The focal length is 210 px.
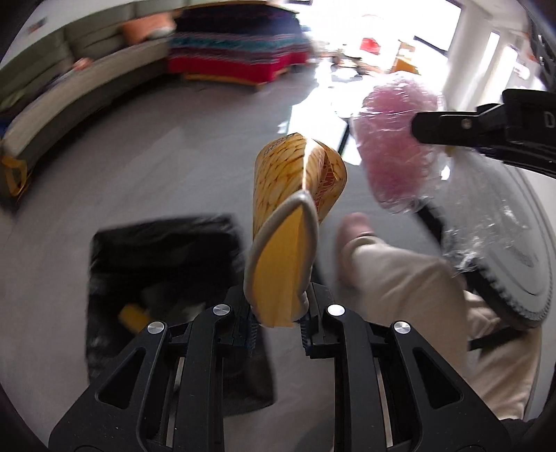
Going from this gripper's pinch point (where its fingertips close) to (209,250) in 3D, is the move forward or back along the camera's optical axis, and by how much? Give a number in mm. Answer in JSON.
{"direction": "forward", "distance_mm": 259}

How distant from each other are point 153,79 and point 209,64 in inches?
24.53

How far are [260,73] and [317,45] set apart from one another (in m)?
1.007

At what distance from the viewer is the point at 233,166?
0.821m

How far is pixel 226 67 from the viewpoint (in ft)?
3.804

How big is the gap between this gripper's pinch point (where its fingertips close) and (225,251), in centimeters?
25.4

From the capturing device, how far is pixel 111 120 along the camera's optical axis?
0.977 m

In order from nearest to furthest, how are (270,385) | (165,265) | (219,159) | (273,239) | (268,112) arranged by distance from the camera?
(273,239)
(270,385)
(165,265)
(219,159)
(268,112)

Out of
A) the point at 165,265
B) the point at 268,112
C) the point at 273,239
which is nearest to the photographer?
the point at 273,239

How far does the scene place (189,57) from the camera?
1114 millimetres

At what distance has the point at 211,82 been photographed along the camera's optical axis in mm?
1366

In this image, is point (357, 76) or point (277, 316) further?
point (357, 76)

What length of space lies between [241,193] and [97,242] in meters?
0.506

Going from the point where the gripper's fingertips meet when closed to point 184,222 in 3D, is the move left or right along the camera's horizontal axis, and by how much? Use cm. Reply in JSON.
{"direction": "left", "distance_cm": 17.7}

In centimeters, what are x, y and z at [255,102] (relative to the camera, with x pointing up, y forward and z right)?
(75.8, 120.5, -15.4)

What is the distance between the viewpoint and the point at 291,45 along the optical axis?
4.422 feet

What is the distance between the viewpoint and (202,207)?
0.683m

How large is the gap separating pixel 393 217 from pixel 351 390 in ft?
2.768

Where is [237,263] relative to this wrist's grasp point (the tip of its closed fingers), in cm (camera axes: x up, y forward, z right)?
(-3.0, 20.5, -6.7)

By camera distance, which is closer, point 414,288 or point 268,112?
point 414,288

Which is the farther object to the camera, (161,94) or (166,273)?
(161,94)

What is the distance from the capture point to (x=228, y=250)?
0.357m

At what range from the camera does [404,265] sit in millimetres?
315

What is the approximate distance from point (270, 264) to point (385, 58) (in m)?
3.612

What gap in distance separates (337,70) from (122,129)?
2593 mm

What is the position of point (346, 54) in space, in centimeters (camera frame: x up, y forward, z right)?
(232.9, 219.4, 91.8)

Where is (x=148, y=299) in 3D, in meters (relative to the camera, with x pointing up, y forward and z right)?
(-0.174, 0.399, -0.298)
